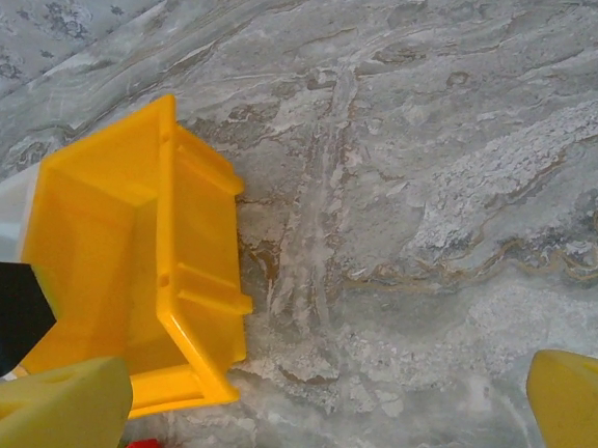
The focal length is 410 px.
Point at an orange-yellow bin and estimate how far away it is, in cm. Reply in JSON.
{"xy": [131, 251], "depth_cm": 31.8}
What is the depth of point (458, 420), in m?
0.203
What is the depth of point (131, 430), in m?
0.279
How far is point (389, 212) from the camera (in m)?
0.257
